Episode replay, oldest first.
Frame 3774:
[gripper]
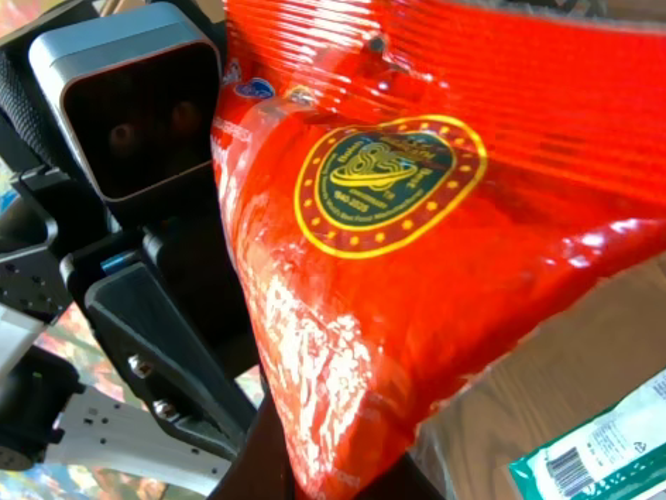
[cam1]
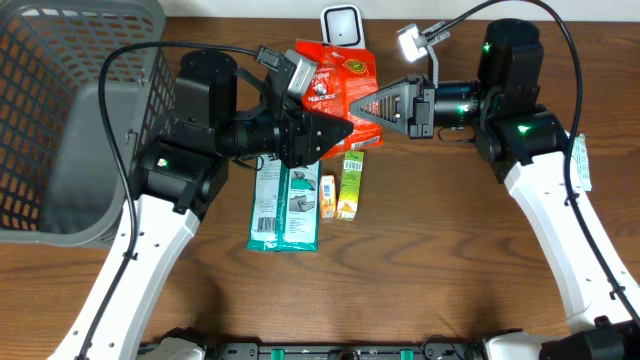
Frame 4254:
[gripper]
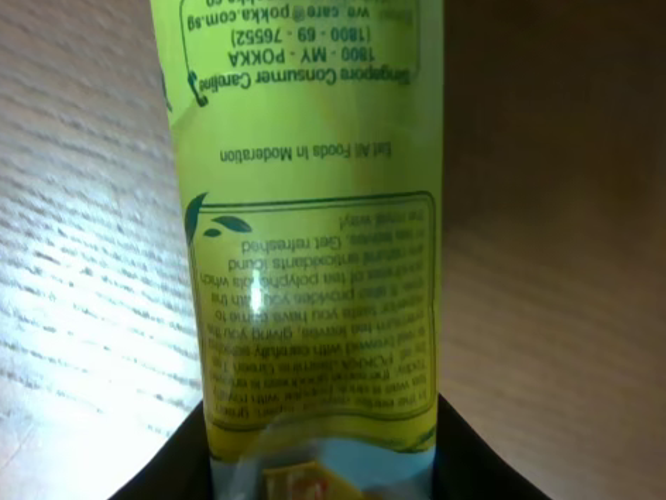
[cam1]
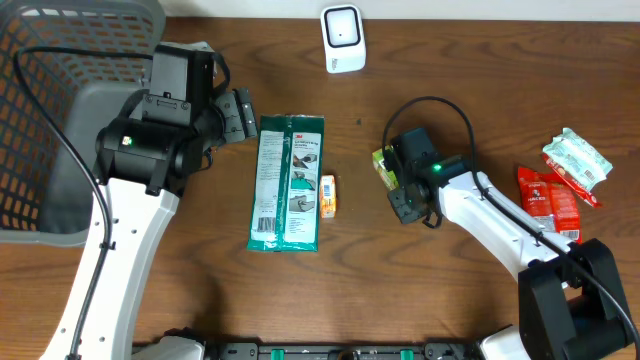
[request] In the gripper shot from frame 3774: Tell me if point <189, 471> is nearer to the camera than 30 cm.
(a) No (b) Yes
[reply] (a) No
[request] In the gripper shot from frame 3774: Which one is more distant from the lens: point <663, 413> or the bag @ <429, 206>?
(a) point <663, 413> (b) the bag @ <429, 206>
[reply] (a) point <663, 413>
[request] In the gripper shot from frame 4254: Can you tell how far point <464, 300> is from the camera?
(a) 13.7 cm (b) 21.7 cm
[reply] (a) 13.7 cm
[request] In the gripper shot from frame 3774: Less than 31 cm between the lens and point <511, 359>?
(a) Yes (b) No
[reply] (b) No
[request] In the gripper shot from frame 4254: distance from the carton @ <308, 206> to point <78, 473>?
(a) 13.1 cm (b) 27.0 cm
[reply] (a) 13.1 cm
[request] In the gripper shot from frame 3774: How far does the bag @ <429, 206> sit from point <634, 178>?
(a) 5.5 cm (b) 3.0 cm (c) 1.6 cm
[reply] (b) 3.0 cm
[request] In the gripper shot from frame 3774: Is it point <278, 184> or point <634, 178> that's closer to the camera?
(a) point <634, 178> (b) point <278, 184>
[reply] (a) point <634, 178>
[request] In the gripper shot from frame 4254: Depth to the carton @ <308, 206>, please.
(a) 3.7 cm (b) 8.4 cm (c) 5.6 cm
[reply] (c) 5.6 cm
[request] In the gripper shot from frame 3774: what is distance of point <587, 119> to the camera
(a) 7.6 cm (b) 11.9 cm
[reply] (a) 7.6 cm
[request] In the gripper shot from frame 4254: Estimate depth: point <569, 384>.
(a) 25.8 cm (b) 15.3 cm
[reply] (b) 15.3 cm
